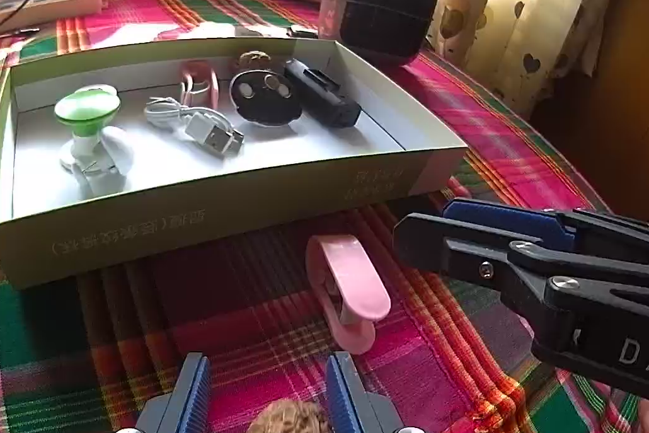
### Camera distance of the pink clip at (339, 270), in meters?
about 0.141 m

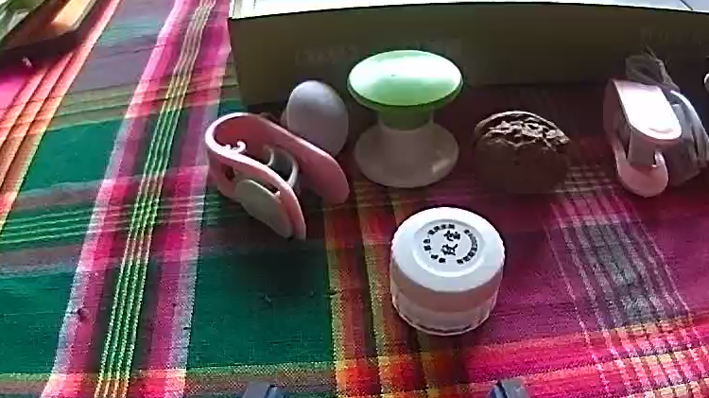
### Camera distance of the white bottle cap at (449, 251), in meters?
about 0.135 m

